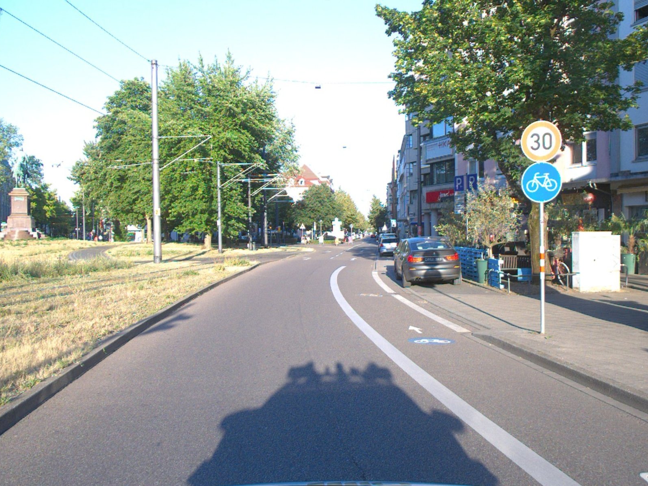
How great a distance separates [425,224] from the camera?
6986cm

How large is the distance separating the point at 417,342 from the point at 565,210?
1303 cm

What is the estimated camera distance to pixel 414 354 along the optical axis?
29.0ft

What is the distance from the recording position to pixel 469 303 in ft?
50.7

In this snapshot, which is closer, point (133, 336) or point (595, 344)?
point (595, 344)

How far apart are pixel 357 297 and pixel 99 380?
1080cm

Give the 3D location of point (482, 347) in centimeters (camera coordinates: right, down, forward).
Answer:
(230, 144, 948)

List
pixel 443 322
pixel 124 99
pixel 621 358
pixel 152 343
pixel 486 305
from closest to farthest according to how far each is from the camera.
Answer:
pixel 621 358, pixel 152 343, pixel 443 322, pixel 486 305, pixel 124 99

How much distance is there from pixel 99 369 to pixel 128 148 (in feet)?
195

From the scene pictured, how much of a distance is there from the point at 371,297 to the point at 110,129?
53.0 metres

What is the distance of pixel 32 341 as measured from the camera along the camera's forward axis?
843cm

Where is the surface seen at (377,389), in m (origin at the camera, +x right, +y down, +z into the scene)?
(0.56, 1.44, 6.78)

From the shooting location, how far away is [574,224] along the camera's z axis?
69.1 feet

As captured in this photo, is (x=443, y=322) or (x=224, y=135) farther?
(x=224, y=135)

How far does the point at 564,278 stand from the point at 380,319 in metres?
8.96

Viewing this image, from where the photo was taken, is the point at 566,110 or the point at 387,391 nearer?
the point at 387,391

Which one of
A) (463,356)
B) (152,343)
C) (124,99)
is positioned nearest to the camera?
(463,356)

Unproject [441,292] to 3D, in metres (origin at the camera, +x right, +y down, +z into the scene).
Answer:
(3.36, 1.34, 18.70)

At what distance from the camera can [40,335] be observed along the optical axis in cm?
935

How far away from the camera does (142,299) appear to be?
15.0 metres

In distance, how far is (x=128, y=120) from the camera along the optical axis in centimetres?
5437

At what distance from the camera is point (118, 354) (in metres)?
8.60

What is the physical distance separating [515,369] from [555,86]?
1129 cm
